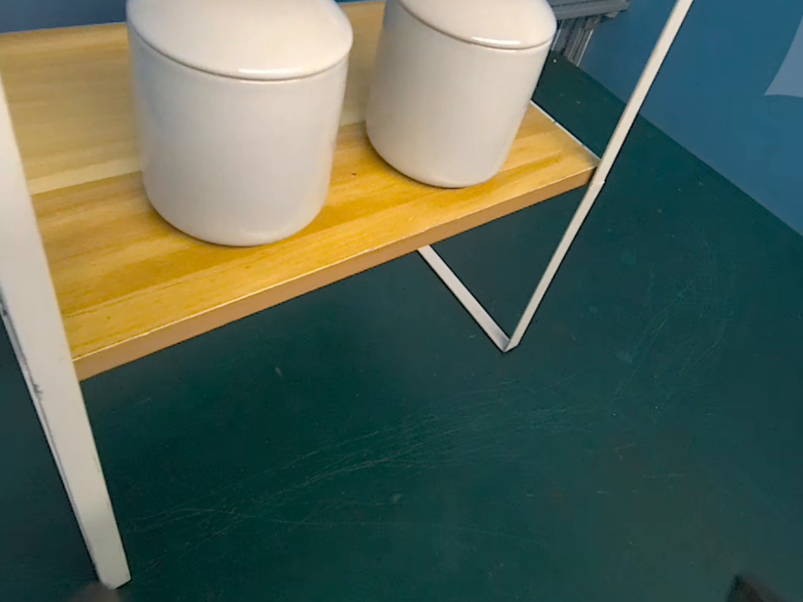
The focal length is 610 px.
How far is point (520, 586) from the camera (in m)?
0.34
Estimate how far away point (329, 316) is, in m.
0.43
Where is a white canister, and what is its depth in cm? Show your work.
Pixel: (241, 39)
Endpoints: (136, 103), (345, 84)
Apparent size = √((345 − 136)² + (103 − 84)²) = 210 px
True size ≈ 7.0 cm
Depth = focal length × true size / apparent size = 610 × 7.0 / 210 = 20.3 cm
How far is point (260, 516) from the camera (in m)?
0.33
